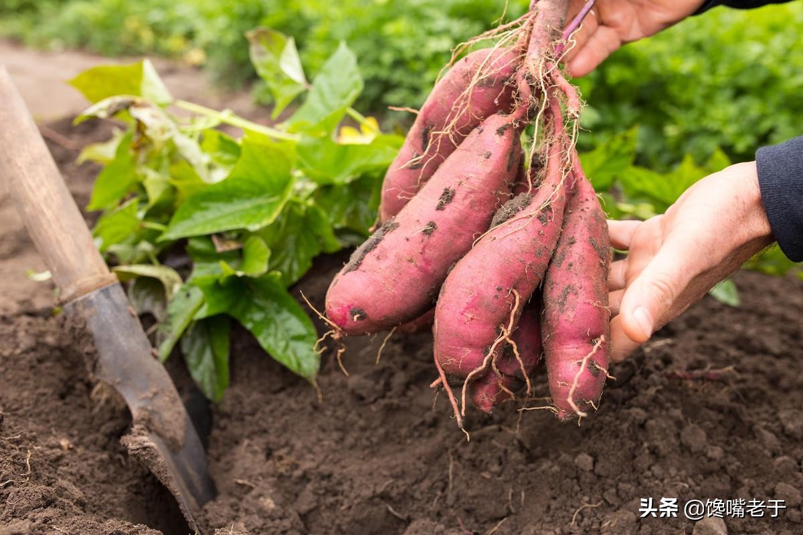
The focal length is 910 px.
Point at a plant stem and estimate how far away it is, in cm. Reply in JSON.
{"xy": [235, 121], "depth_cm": 94.4}
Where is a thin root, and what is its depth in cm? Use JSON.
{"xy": [492, 347], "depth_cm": 58.1}
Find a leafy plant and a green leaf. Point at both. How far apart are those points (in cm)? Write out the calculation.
Leafy plant: at (232, 202), depth ~ 80.8 cm
Green leaf: at (238, 195), depth ~ 80.9 cm
Offset across the image ~ 0.9 cm
Depth offset = 80.9 - 80.8 = 0.1 cm
Straight-line distance = sqrt(offset across the image**2 + depth offset**2) = sqrt(0.9**2 + 0.1**2) = 0.9 cm
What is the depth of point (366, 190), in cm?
84.1
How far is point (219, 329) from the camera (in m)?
0.807
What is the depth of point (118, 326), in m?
0.705
